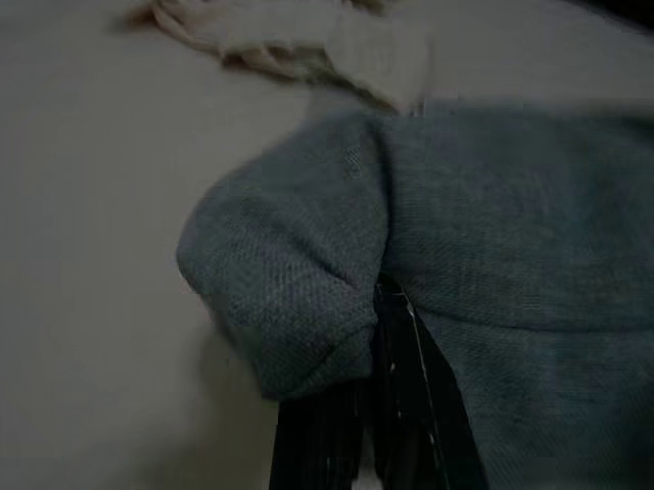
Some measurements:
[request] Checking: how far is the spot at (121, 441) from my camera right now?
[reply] 29.5 cm
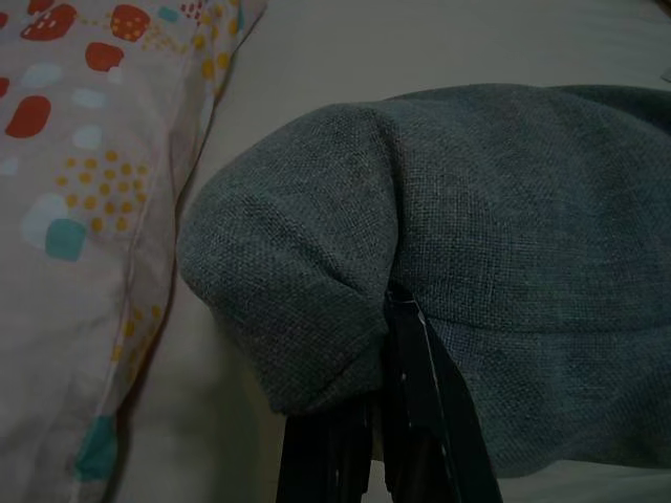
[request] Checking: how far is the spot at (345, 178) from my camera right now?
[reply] 9.5 cm
